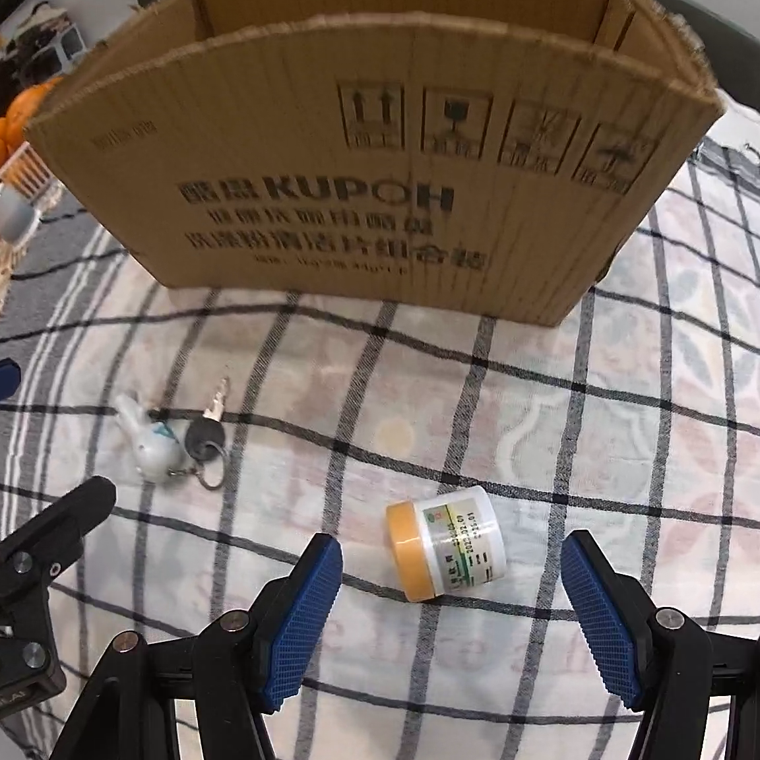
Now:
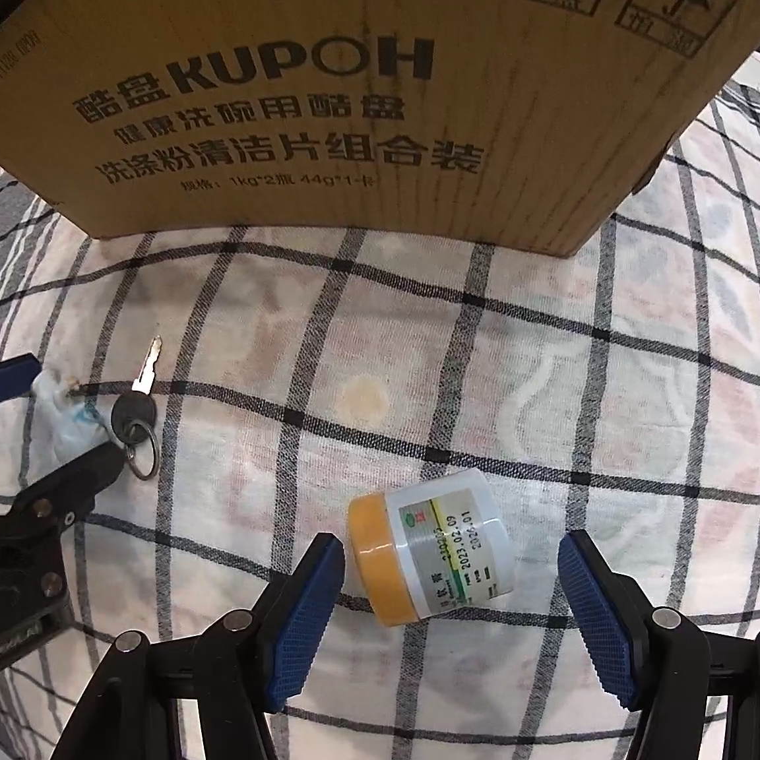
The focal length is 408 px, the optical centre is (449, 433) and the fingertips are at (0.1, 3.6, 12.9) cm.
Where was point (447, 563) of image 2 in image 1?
[456, 548]
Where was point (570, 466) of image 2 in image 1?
[552, 489]
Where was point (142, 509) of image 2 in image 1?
[207, 514]
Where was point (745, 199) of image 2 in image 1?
[713, 262]
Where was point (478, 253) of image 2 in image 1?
[484, 324]
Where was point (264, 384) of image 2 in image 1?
[317, 420]
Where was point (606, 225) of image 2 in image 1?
[585, 300]
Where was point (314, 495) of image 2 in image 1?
[354, 506]
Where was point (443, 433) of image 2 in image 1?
[454, 462]
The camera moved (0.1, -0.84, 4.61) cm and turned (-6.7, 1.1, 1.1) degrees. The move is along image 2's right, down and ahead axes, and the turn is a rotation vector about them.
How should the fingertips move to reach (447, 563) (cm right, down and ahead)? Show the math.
Same point in image 1: (456, 548)
Lens distortion: small
Corrected for the turn = (456, 548) rotated by (6.7, -1.1, -1.1) degrees = (450, 498)
Shift in y = 498 − 563 = -65 px
Pixels from centre = 498 − 433 = 65 px
Depth = (focal length × move down − pixels from centre × move ahead) / shift = (408 × (-0.84) − 65 × 4.61) / (-65) = (-342.72 − 299.65) / (-65) = -642.37 / (-65) = 9.9 cm
Right of the camera ≈ -0.1 cm
Down from the camera ≈ 3.3 cm
From the fingertips = (right, down, depth) − fingertips = (-0.1, 3.3, 9.9) − (0.1, 3.6, 12.9) = (-0.2, -0.3, -3.0) cm
Between the fingers? maybe
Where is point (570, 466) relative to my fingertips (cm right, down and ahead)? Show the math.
Same point in image 1: (552, 489)
Lens distortion: small
Corrected for the turn = (552, 489) rotated by (6.7, -1.1, -1.1) degrees = (543, 439)
Shift in x = 543 − 570 = -27 px
Pixels from centre = 543 − 449 = 94 px
Depth = (focal length × move right − pixels from centre × move ahead) / shift = (408 × 0.1 − 94 × 4.61) / (-27) = (40.8 − 433.34) / (-27) = -392.54 / (-27) = 14.5 cm
Right of the camera ≈ 4.5 cm
Down from the camera ≈ 1.2 cm
From the fingertips = (right, down, depth) − fingertips = (4.5, 1.2, 14.5) − (0.1, 3.6, 12.9) = (4.4, -2.4, 1.6) cm
Between the fingers? no
